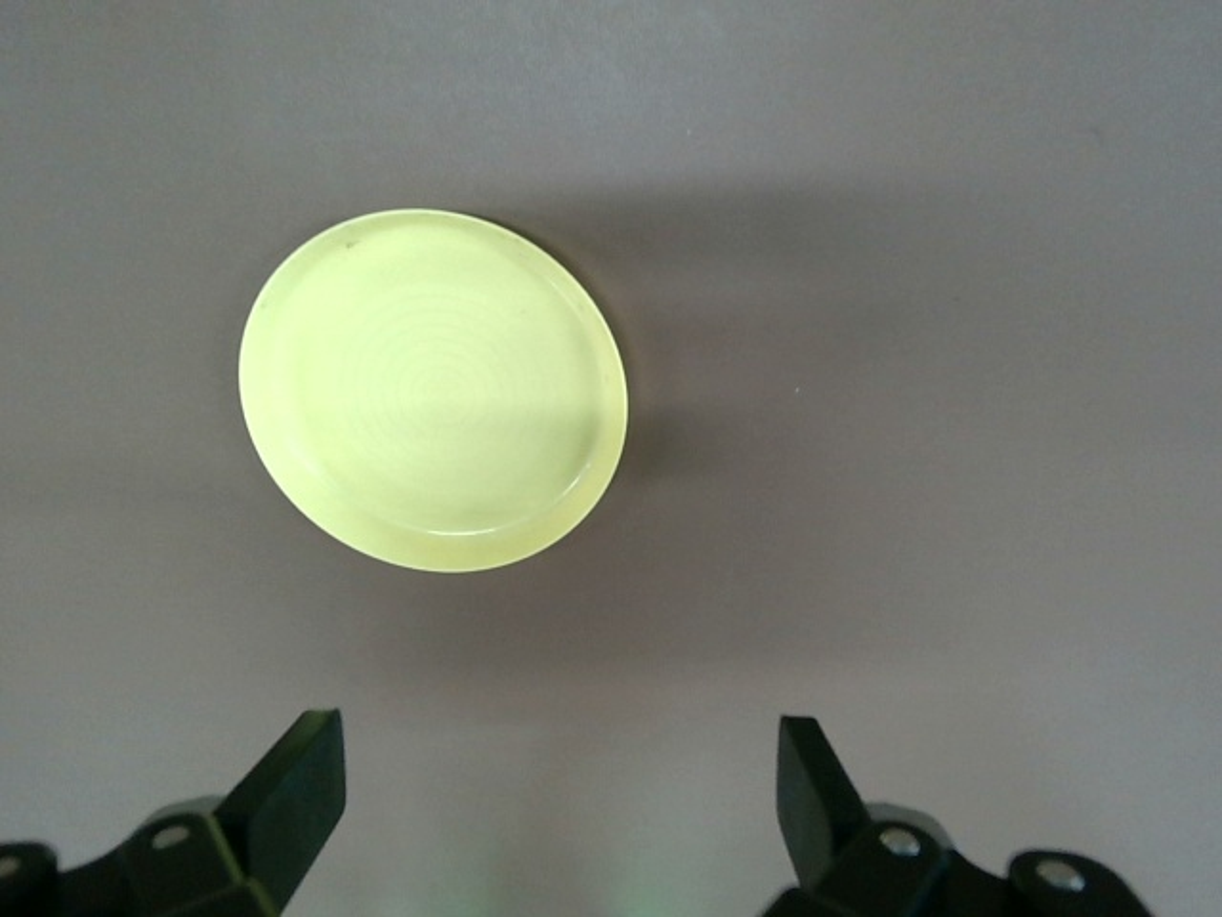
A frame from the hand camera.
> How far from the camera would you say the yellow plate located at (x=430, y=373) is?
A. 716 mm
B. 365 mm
B. 365 mm
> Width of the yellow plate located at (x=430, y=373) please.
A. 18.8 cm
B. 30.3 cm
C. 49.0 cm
A. 18.8 cm
